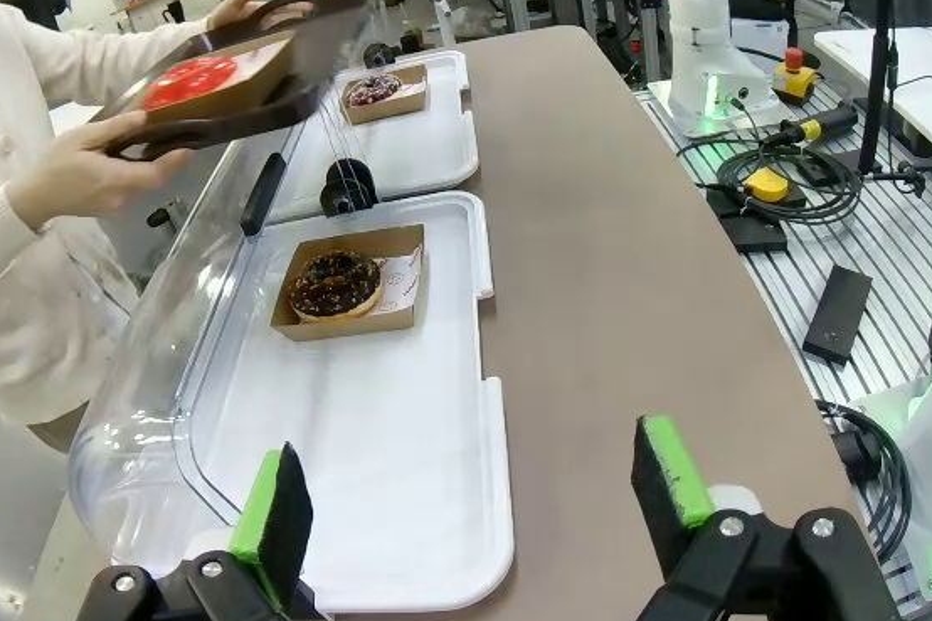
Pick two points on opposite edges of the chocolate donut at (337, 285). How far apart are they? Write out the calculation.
Actual size ≈ 9.0 cm
Edge pixels: (292, 289), (381, 281)
Size in the image = √((381 - 292)² + (289 - 281)²) = 89 px
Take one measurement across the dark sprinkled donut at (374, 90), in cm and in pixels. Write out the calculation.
Actual size ≈ 8.7 cm
Edge pixels: (349, 95), (402, 82)
Size in the image = √((402 - 349)² + (95 - 82)²) = 55 px
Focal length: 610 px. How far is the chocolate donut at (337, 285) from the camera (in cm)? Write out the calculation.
Distance = focal length × actual size / size in the image = 610 × 9.0 / 89 = 61.7 cm
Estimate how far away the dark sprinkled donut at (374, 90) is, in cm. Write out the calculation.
Distance = focal length × actual size / size in the image = 610 × 8.7 / 55 = 96.5 cm
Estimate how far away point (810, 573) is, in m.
0.075
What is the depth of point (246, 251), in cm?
39.2
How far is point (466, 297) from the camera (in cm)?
56.5
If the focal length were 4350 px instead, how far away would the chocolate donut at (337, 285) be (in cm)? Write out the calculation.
Distance = focal length × actual size / size in the image = 4350 × 9.0 / 89 = 439.9 cm
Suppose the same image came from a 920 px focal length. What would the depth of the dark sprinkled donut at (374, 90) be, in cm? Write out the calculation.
Distance = focal length × actual size / size in the image = 920 × 8.7 / 55 = 145.5 cm
